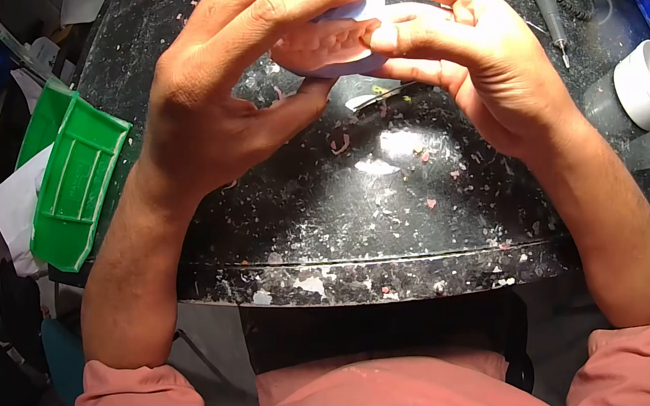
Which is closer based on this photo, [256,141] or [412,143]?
[256,141]

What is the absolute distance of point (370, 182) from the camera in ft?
0.774

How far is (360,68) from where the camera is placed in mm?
159

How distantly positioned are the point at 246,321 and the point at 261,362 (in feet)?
0.251

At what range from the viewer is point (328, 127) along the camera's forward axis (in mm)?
246

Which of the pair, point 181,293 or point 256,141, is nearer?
point 256,141

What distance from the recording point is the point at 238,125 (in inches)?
5.66

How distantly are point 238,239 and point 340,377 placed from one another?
20.1 centimetres

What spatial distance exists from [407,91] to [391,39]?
112 millimetres

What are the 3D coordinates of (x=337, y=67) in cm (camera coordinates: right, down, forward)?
(0.5, -7.1, 15.3)

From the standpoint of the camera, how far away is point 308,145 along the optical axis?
0.808ft

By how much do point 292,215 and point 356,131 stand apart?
84 mm

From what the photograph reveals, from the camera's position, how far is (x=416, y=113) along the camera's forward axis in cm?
23.7

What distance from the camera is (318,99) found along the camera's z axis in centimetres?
16.1

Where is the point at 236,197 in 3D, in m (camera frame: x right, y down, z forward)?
(-0.074, -0.004, 0.250)

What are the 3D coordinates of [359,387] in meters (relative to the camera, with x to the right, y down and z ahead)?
(0.030, 0.196, 0.283)

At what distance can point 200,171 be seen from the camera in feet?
0.511

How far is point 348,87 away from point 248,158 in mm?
130

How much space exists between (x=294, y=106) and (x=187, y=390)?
26.9cm

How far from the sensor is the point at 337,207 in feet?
0.779
